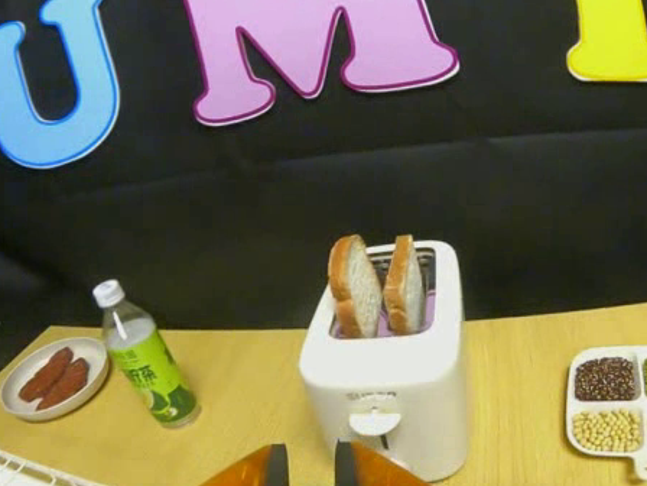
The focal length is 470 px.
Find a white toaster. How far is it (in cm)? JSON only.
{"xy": [384, 382], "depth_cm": 31.0}
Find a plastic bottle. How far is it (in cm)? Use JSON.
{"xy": [135, 343], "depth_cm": 45.6}
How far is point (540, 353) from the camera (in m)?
0.485
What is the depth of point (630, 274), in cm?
62.2
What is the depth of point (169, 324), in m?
0.793
